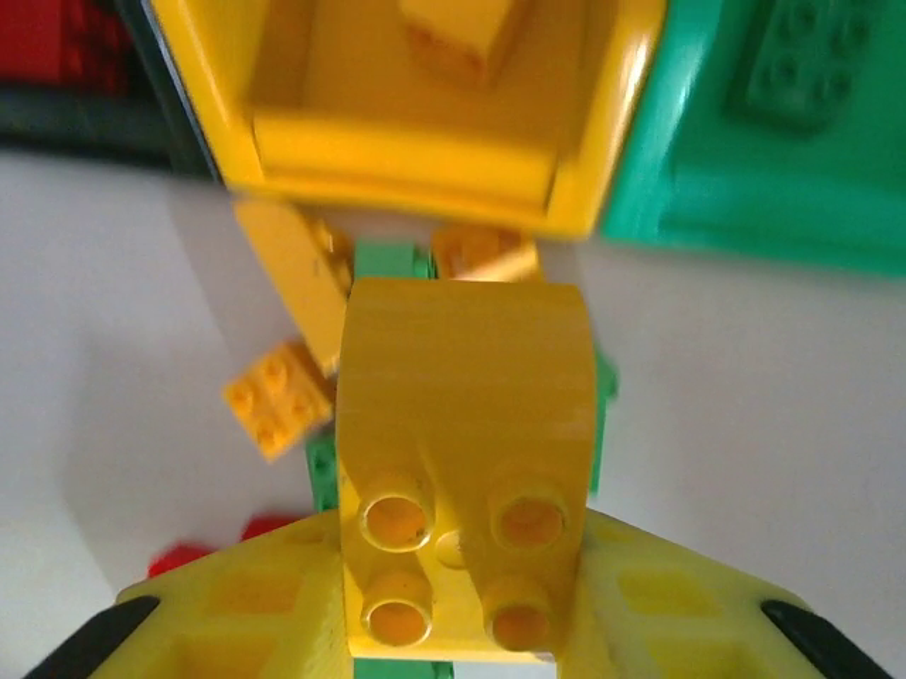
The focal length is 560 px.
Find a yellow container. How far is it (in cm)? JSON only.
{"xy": [347, 99], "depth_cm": 20.3}
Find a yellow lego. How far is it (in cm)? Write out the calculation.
Pixel: (281, 399)
Edge pixels: (257, 362), (306, 432)
Apparent span = √((306 − 257)² + (432 − 362)²) = 85 px
Physical span ≈ 3.0 cm
Depth = focal length × physical span ÷ apparent span = 560 × 3.0 ÷ 85 = 19.8 cm
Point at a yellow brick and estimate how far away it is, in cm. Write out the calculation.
Pixel: (467, 395)
Edge pixels: (338, 467), (587, 474)
Apparent span = √((587 − 338)² + (474 − 467)²) = 249 px
Physical span ≈ 3.2 cm
Depth = focal length × physical span ÷ apparent span = 560 × 3.2 ÷ 249 = 7.2 cm
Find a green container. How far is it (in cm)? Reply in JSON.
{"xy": [766, 149], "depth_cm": 18.9}
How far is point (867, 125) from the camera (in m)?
0.186
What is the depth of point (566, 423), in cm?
7.0
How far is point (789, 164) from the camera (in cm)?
18.9
